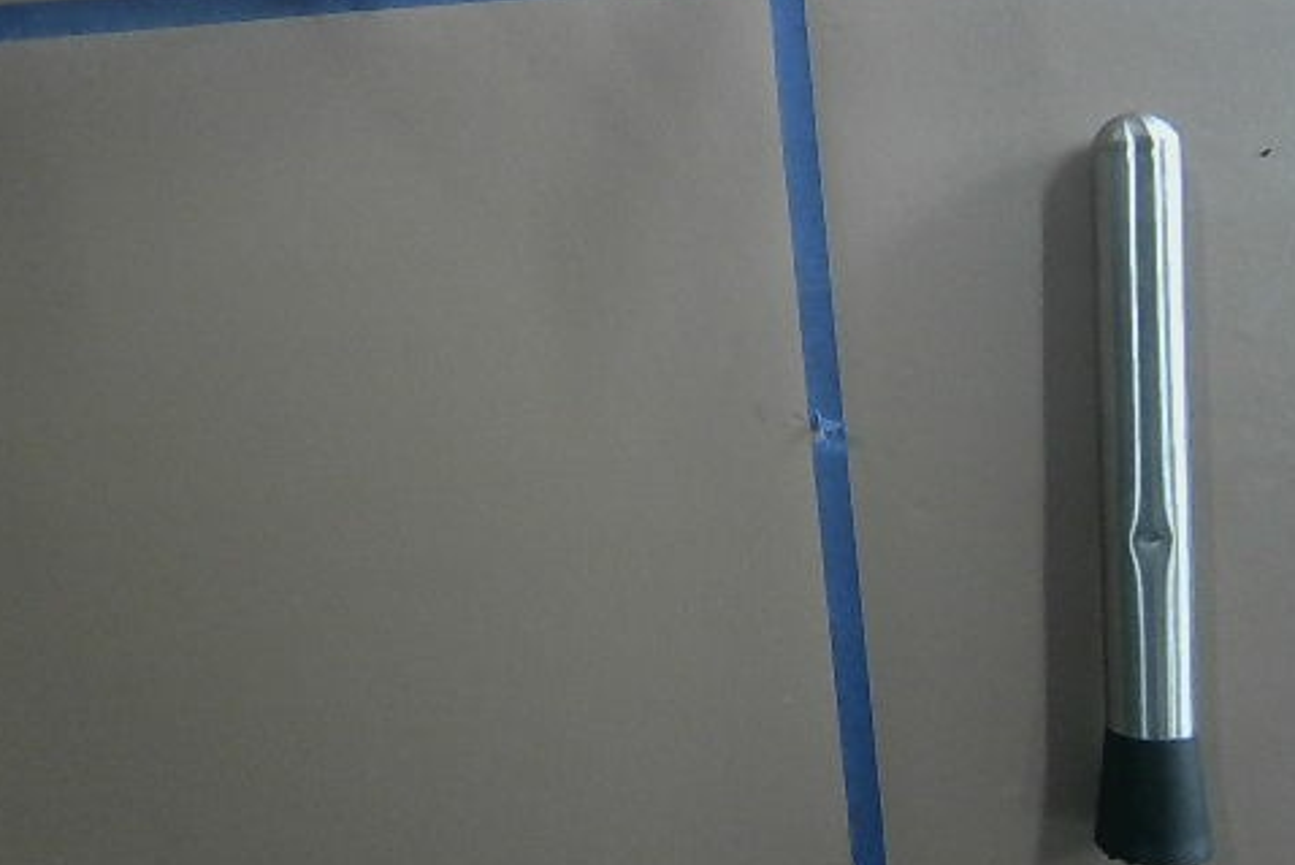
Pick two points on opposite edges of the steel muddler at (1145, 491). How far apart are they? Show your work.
Actual size ≈ 2.4 cm
Opposite edges: (1105, 492), (1194, 491)
Size in pixels = √((1194 - 1105)² + (492 - 491)²) = 89 px
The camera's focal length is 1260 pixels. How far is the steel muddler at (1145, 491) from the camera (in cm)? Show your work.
Distance from the camera = focal length × actual size / size in pixels = 1260 × 2.4 / 89 = 34.0 cm
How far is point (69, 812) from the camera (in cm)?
34.3
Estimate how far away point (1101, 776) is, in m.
0.366
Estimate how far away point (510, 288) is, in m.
0.348
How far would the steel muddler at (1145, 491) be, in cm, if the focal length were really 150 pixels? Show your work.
Distance from the camera = focal length × actual size / size in pixels = 150 × 2.4 / 89 = 4.0 cm
